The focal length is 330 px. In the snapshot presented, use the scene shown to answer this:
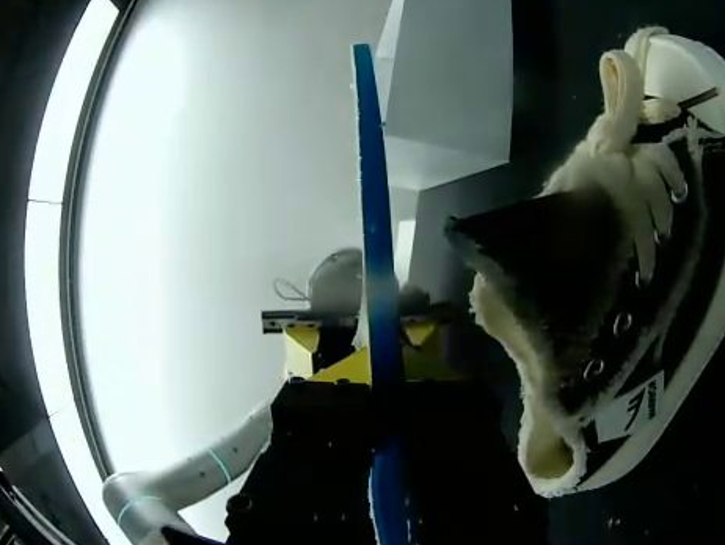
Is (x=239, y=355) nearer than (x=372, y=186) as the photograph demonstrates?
No

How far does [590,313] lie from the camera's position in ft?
0.279

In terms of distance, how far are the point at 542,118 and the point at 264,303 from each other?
150.6 cm

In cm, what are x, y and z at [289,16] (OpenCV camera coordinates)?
(-42.3, -132.3, 133.7)

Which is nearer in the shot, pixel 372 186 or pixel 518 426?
pixel 372 186

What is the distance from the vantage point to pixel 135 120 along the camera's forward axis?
1389mm

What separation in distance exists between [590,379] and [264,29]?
1908 mm

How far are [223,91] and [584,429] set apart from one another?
5.931 ft

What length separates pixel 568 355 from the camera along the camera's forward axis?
3.46 inches

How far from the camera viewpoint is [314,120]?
145.5 centimetres

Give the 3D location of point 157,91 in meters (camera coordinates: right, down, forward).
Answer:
(-1.166, -0.937, 1.374)

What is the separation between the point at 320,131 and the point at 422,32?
128.3 cm

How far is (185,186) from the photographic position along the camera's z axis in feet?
4.808

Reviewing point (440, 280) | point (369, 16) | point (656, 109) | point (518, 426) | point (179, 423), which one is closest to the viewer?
point (656, 109)

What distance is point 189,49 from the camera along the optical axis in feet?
4.418

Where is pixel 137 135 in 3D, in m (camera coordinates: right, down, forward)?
(-1.265, -0.692, 1.404)

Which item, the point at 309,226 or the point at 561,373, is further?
the point at 309,226

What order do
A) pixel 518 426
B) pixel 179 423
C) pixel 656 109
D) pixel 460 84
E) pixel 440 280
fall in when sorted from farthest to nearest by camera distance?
pixel 179 423 > pixel 440 280 > pixel 460 84 > pixel 518 426 > pixel 656 109

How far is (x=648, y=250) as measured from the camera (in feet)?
0.264

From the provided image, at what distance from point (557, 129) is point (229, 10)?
1947mm

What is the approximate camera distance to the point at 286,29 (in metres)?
1.352

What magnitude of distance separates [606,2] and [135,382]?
231.5 centimetres

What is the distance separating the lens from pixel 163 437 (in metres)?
1.638
